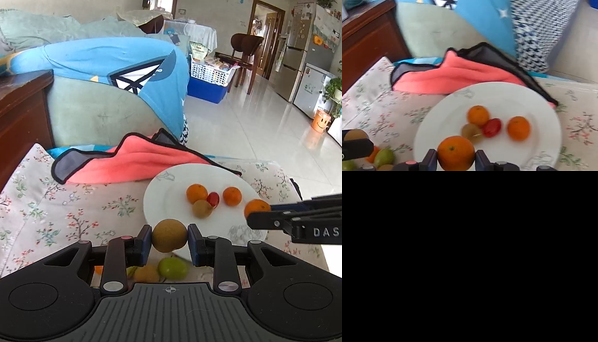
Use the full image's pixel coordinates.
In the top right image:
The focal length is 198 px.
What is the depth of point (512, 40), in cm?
36.4
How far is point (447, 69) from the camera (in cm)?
36.3
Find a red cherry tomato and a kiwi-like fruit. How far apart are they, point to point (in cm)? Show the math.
Red cherry tomato: at (492, 127), depth ≈ 25.9 cm
Kiwi-like fruit: at (471, 132), depth ≈ 25.3 cm
Gap in the image plane ≈ 2.9 cm
Depth gap = 25.9 - 25.3 = 0.6 cm
Total distance = √(gap in the image plane² + depth gap²) = √(2.9² + 0.6²) = 3.0 cm
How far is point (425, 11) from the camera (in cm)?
41.0
